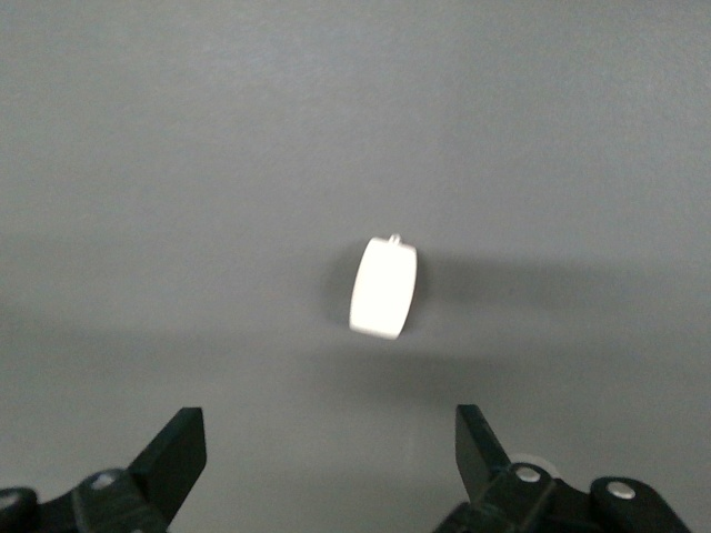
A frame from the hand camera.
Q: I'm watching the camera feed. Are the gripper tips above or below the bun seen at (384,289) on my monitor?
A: Below
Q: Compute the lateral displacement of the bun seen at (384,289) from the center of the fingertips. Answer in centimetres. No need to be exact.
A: Right 3 centimetres
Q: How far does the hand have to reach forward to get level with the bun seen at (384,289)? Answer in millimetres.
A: Roughly 108 millimetres
